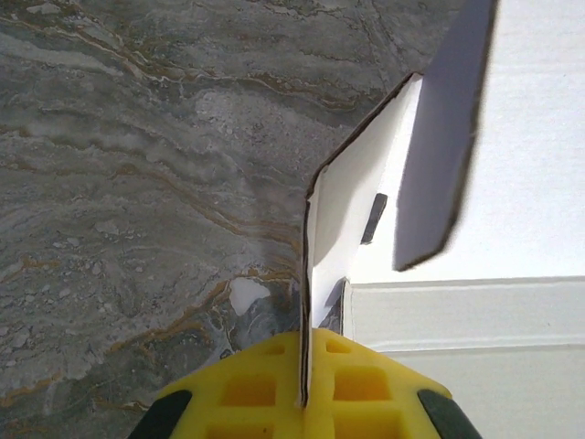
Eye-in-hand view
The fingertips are 92 mm off the tabletop.
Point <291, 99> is 0 mm above the tabletop.
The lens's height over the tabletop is 183 mm.
